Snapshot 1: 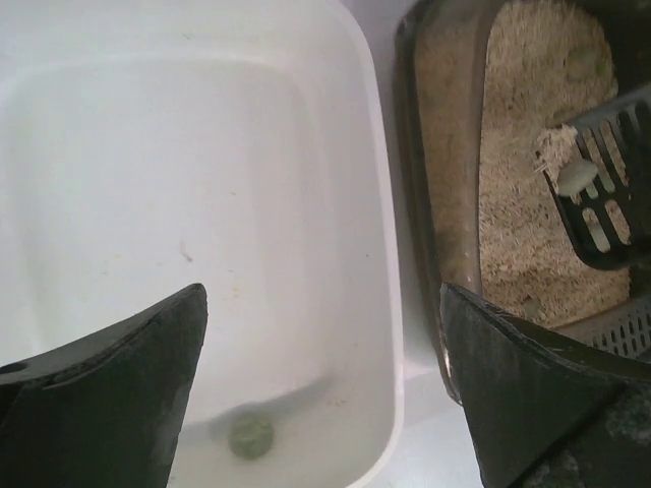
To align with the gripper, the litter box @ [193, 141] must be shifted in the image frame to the right.
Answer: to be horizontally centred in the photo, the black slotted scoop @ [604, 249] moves left.
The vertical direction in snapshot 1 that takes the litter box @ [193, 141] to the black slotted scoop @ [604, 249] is down.
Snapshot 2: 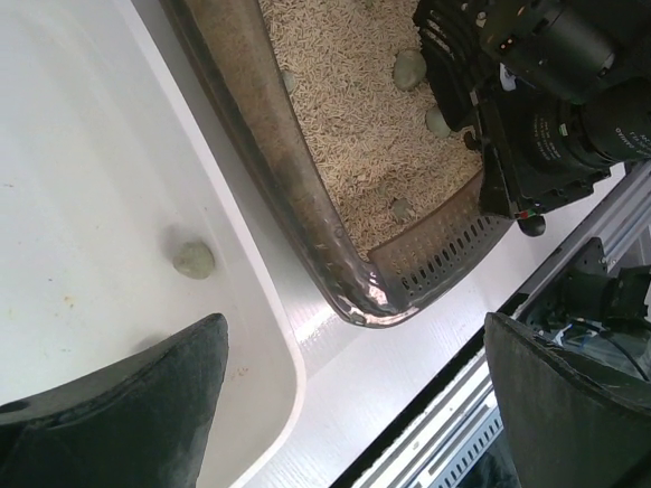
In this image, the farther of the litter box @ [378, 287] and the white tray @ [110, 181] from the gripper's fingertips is the white tray.
